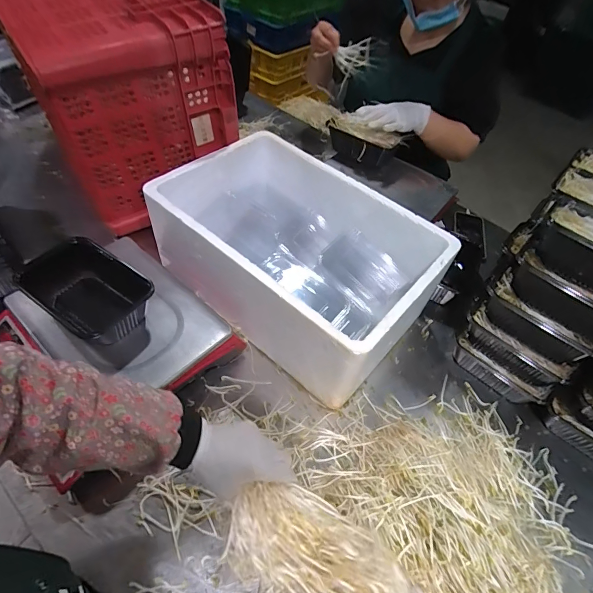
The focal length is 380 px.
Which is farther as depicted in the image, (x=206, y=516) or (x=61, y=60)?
(x=61, y=60)

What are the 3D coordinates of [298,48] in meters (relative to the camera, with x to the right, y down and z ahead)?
(0.009, -1.372, 2.097)

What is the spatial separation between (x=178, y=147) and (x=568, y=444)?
91.9 centimetres

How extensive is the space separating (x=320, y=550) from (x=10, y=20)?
2.916 ft

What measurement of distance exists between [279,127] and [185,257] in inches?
30.14

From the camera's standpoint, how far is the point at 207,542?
513 mm

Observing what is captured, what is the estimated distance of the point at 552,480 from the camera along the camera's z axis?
612mm

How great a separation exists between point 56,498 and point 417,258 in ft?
2.223

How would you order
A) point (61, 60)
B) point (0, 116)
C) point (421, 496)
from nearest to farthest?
point (421, 496) < point (61, 60) < point (0, 116)

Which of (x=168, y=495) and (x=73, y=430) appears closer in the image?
(x=73, y=430)

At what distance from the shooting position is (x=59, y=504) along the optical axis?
1.690ft

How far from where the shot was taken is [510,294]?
602 millimetres

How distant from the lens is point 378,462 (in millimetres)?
570

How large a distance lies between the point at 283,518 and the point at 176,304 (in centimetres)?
36.2

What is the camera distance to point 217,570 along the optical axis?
491 millimetres

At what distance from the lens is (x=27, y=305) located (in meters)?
0.600

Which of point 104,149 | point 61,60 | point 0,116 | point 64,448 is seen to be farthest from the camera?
point 0,116

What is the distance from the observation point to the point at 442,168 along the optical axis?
1.067 meters

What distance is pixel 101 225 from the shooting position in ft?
2.704

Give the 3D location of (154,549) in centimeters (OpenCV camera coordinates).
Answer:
(-18.9, 33.7, 50.5)

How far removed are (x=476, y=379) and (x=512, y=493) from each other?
20.3 centimetres

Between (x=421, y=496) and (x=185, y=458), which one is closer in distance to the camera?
(x=185, y=458)

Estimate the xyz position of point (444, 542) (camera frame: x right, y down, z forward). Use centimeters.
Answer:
(18.8, 31.4, 48.3)
